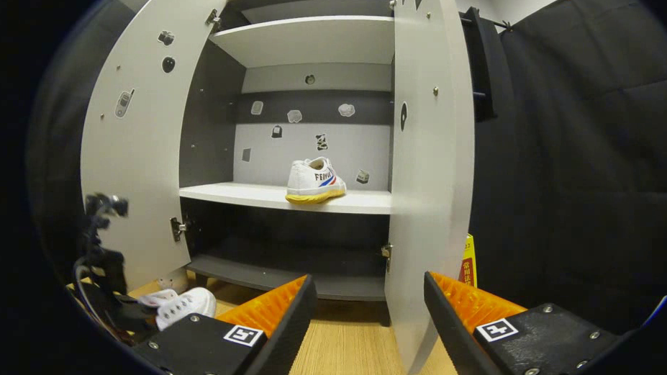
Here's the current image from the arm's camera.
Checking: how far is the spot at pixel [443, 35] from my camera right now? Use inches.
=> Looking through the camera, the spot at pixel [443, 35] is about 4.7 in away.
Which is closer: the spot at pixel [438, 135], the spot at pixel [395, 230]?
=> Of the spot at pixel [438, 135] and the spot at pixel [395, 230], nearest the camera position is the spot at pixel [438, 135].
Check whether the spot at pixel [375, 20] lies at a greater depth than the spot at pixel [527, 299].
=> No.
Q: distance between the spot at pixel [296, 109] and the spot at pixel [527, 299]? Use inches.
=> The distance separating the spot at pixel [296, 109] and the spot at pixel [527, 299] is roughly 48.2 in.
Camera-to-spot at pixel [439, 32] range? Use inches.
=> The picture puts the spot at pixel [439, 32] at a depth of 4.9 in.
Say how far the spot at pixel [375, 20] is from the spot at pixel [439, 32]. Use inches.
=> The vector from the spot at pixel [375, 20] to the spot at pixel [439, 32] has a length of 14.6 in.
depth of the spot at pixel [296, 109]
Use inches.
=> The distance between the lens and the spot at pixel [296, 109] is 26.1 in.
Estimate the distance that separates the spot at pixel [438, 135] and the spot at pixel [395, 230]. Use inches.
=> Going straight from the spot at pixel [438, 135] to the spot at pixel [395, 230] covers 8.7 in.
